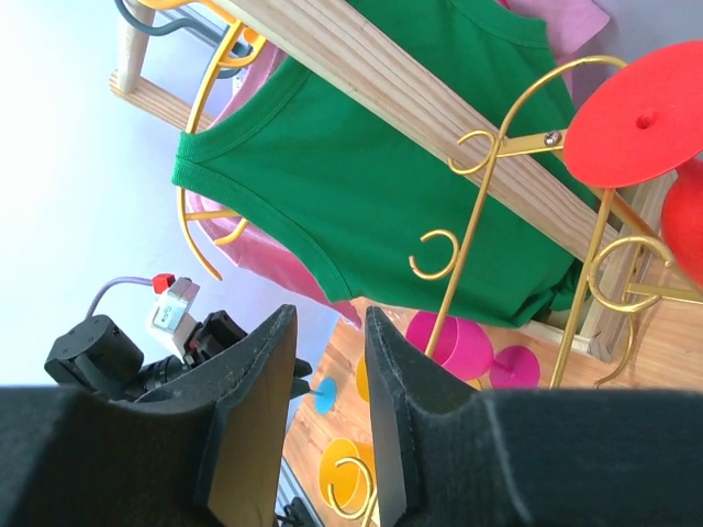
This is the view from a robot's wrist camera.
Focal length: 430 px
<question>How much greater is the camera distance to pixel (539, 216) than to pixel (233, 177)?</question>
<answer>~59 mm.</answer>
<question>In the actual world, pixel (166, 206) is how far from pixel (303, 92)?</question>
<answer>~581 mm.</answer>
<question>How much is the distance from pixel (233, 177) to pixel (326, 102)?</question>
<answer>~98 mm.</answer>
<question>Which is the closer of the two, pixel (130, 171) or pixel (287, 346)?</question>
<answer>Pixel (287, 346).</answer>
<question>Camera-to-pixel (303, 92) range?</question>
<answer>~337 mm.</answer>
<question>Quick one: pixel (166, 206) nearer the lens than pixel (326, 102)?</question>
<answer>No.</answer>
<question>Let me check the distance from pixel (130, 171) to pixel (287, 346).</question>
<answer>~780 mm.</answer>
